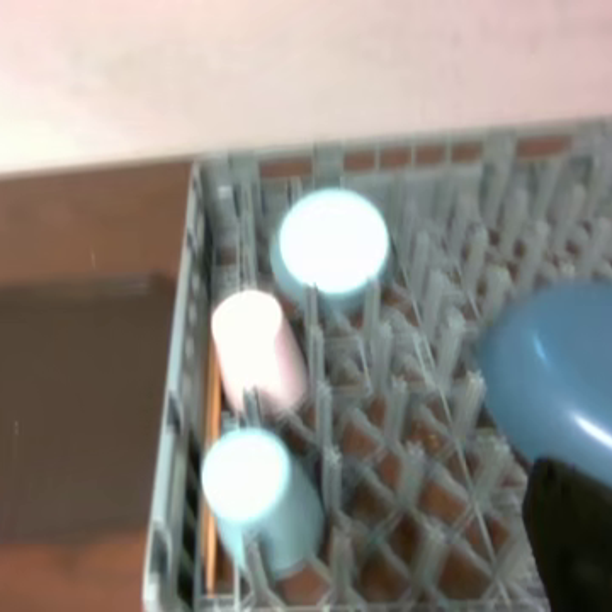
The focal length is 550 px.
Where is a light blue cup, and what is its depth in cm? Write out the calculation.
Pixel: (260, 495)
Edges: (218, 524), (307, 479)
Apparent span = sqrt((307 - 218)^2 + (524 - 479)^2) = 100 px
True span ≈ 6.0 cm
Distance from the camera = focal length * true span / apparent span = 550 * 6.0 / 100 = 33.0 cm
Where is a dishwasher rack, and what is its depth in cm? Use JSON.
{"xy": [529, 206], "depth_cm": 59.7}
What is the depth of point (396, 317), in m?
0.52
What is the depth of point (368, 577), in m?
0.38
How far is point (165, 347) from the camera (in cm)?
54.9
